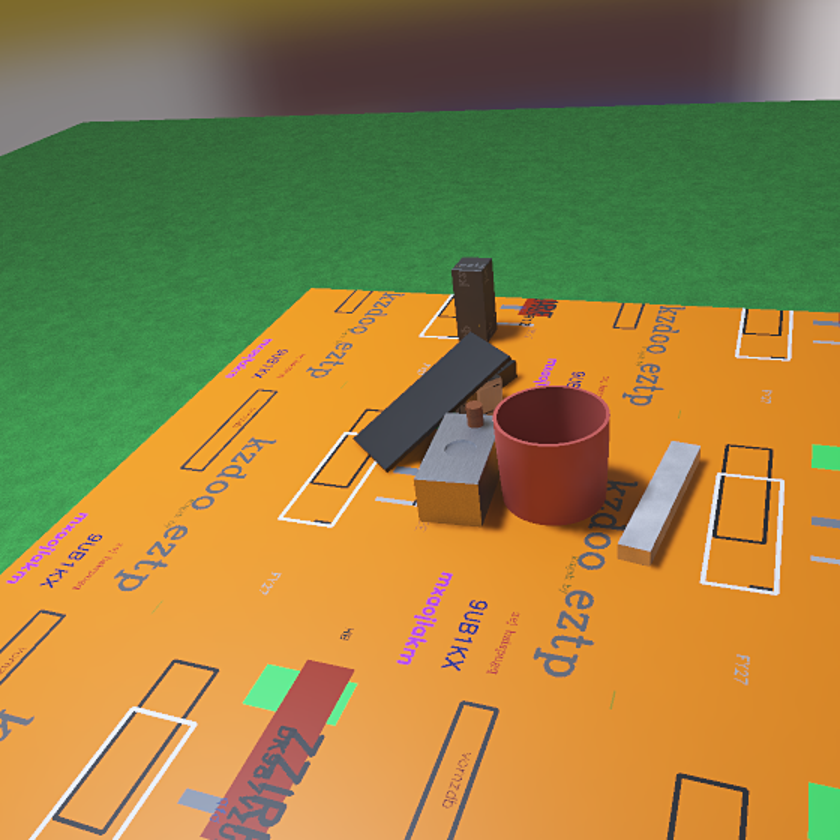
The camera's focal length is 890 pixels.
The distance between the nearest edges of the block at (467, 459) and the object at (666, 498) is 126 mm.
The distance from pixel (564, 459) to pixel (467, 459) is 100 mm.
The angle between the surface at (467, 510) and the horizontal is 90°.
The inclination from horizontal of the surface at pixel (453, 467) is 0°.
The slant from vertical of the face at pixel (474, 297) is 0°.
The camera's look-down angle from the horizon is 31°.
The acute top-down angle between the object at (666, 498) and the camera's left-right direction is 61°.
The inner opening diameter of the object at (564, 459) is 97 mm.
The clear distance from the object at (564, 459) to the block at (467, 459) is 6 mm.
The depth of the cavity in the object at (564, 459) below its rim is 82 mm.
